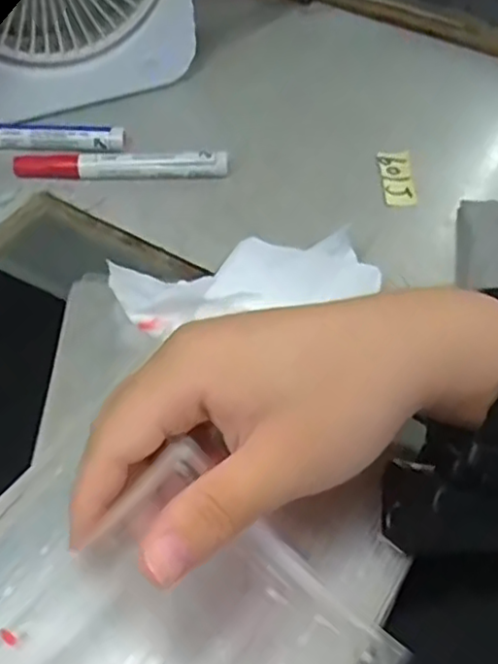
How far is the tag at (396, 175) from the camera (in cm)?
45.2
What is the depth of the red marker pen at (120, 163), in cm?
44.2
